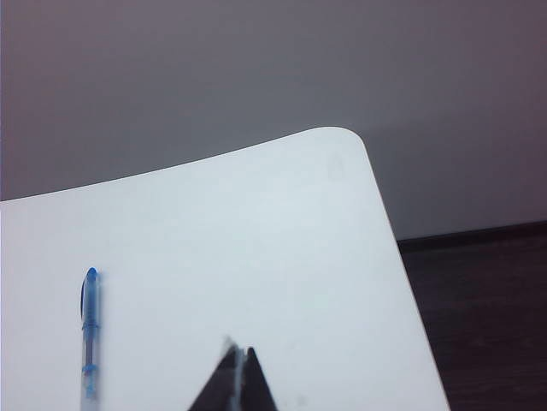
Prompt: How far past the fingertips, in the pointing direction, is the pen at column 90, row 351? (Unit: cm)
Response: 13.5 cm

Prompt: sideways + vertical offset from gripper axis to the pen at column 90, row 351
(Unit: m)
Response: Left 0.141 m; down 0.176 m

